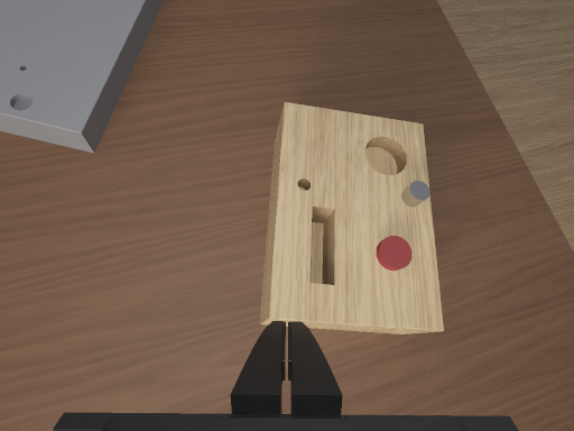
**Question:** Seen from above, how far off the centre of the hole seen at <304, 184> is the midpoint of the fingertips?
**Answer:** 4 inches

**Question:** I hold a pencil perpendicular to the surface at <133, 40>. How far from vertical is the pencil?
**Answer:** 90 deg

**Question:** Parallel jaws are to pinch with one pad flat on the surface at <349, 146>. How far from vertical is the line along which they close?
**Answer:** 0 deg

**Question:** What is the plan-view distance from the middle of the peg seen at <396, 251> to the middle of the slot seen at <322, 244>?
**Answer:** 2 inches

